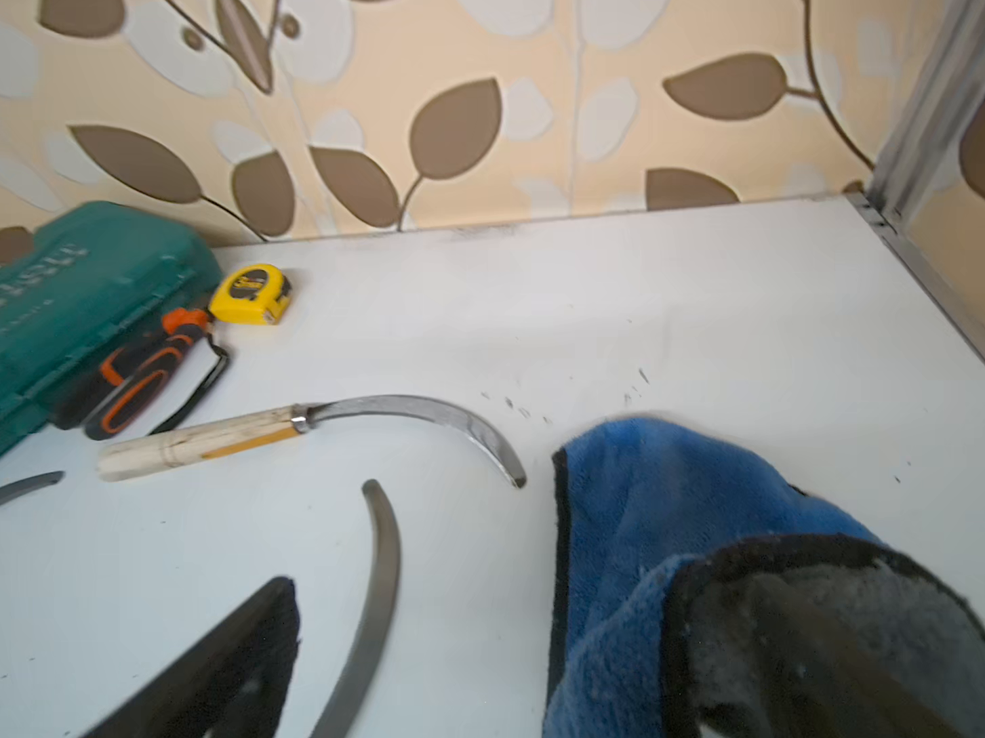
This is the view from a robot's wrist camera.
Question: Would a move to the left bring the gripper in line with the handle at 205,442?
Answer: yes

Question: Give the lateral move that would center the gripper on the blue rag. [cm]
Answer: right: 8.0

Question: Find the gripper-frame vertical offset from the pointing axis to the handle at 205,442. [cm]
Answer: down: 11.6

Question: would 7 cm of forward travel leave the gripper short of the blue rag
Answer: yes

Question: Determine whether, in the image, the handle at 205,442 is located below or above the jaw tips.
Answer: above

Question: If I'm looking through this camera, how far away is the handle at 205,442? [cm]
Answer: 32.5

